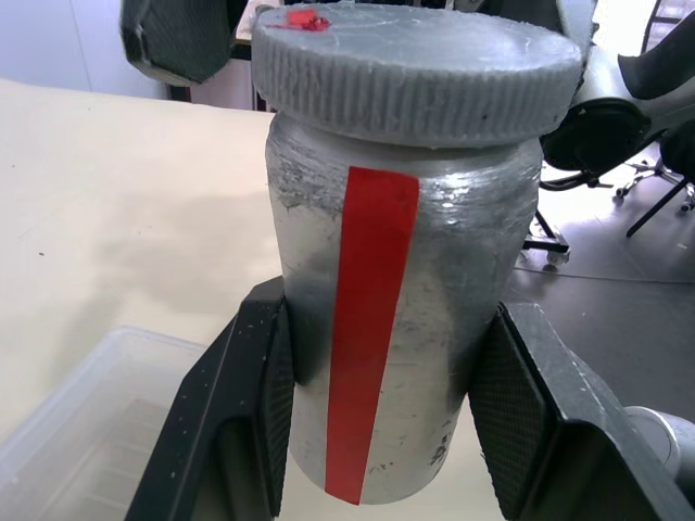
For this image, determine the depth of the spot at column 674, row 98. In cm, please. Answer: 27 centimeters.
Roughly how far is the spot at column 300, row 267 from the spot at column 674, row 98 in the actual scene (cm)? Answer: Straight line: 31 centimeters.
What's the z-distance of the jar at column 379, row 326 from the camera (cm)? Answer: Around 7 centimeters.
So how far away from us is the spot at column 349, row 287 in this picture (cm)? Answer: The camera is 7 centimeters from the spot at column 349, row 287.
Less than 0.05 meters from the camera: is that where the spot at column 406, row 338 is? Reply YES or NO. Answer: NO.
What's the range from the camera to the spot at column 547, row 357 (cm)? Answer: 7 centimeters, roughly.
